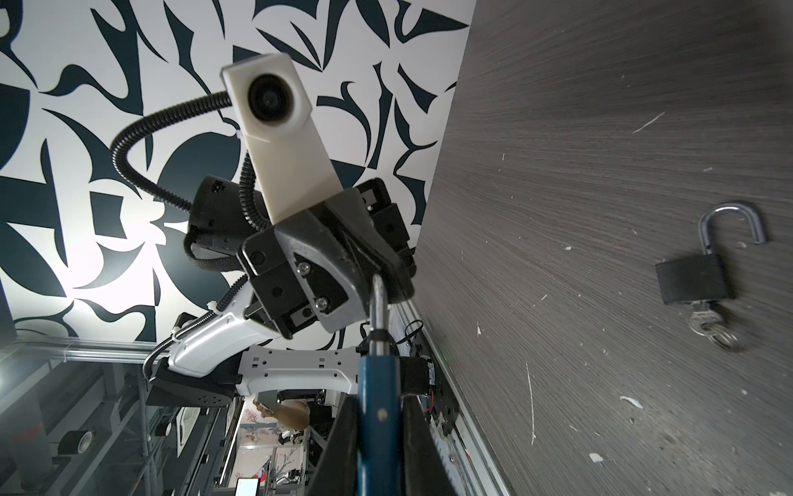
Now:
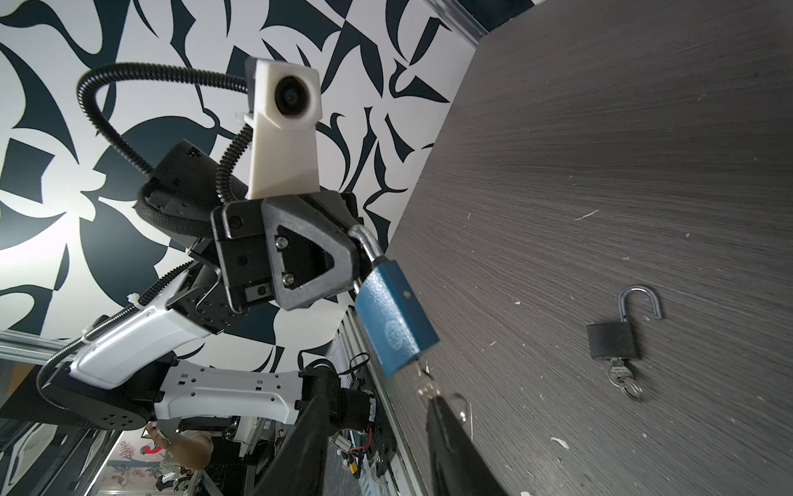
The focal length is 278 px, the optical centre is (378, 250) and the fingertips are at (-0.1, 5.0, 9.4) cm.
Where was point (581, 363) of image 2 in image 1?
[652, 310]
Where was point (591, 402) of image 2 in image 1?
[668, 355]
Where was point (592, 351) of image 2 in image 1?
[665, 296]
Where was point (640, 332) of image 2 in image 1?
[734, 264]
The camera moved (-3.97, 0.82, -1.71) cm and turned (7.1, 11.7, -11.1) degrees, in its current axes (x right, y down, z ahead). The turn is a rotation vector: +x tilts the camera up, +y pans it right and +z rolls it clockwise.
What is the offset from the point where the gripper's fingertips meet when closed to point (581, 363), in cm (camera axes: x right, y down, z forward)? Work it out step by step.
Same point in image 1: (652, 310)
Lens distortion: small
Corrected for the turn = (652, 310) rotated by (-7.1, -11.7, 11.1) degrees = (549, 376)
Parallax in x = 549 - 581 = -32 px
Pixels from centre = 549 - 378 = 171 px
Depth = (focal length * move right - pixels from centre * move ahead) / parallax = (278 * (-3.97) - 171 * (-1.71)) / (-32) = (-1103.66 - (-292.41)) / (-32) = -811.25 / (-32) = 25.4 cm
Right of the camera ~ 18.6 cm
Down from the camera ~ 9.7 cm
Offset = (right, down, depth) - fingertips = (18.6, 9.7, 25.4) - (-0.1, 5.0, 9.4) = (18.7, 4.7, 16.0) cm
Between the fingers? no
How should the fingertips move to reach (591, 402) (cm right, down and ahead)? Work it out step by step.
Same point in image 1: (668, 355)
Lens distortion: small
Corrected for the turn = (668, 355) rotated by (-7.1, -11.7, 11.1) degrees = (558, 420)
Parallax in x = 558 - 591 = -33 px
Pixels from centre = 558 - 378 = 180 px
Depth = (focal length * move right - pixels from centre * move ahead) / parallax = (278 * (-3.97) - 180 * (-1.71)) / (-33) = (-1103.66 - (-307.8)) / (-33) = -795.86 / (-33) = 24.1 cm
Right of the camera ~ 18.6 cm
Down from the camera ~ 12.4 cm
Offset = (right, down, depth) - fingertips = (18.6, 12.4, 24.1) - (-0.1, 5.0, 9.4) = (18.7, 7.4, 14.7) cm
Between the fingers? no
